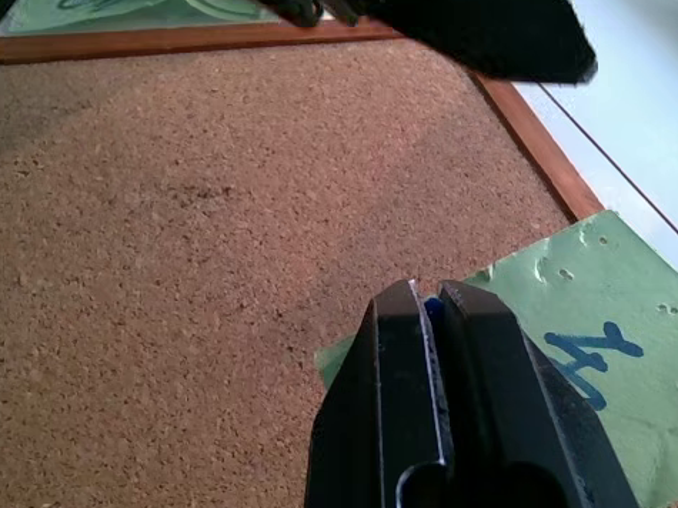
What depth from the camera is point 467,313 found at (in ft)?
0.260

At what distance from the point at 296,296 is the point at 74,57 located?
0.167 m

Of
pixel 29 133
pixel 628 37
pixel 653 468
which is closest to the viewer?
pixel 653 468

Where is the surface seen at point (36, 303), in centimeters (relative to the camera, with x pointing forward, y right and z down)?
(19.2, -10.2, 1.7)

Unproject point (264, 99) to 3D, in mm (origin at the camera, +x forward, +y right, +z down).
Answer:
(273, -35, -74)

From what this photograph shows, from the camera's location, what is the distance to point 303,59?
29.8 cm

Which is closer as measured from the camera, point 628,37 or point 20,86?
point 20,86

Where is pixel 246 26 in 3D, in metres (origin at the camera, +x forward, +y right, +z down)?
(0.303, -0.049, -0.120)

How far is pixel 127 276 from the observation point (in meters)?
0.204

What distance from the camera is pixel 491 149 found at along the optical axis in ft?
0.895

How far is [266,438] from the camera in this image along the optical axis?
17.4 cm

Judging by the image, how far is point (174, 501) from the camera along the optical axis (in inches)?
6.27

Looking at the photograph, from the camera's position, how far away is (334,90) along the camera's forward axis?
28.5 cm

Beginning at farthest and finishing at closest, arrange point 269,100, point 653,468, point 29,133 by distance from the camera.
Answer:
1. point 269,100
2. point 29,133
3. point 653,468

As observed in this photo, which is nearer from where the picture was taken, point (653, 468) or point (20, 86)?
point (653, 468)

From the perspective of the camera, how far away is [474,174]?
26.0cm

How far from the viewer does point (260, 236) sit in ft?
0.730

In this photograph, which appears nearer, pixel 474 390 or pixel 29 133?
pixel 474 390

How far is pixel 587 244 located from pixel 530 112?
6.60 inches

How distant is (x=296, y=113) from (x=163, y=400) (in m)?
0.151

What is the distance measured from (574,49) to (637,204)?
16.0 centimetres

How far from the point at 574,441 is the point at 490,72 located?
0.095m

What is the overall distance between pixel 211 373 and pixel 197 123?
124mm
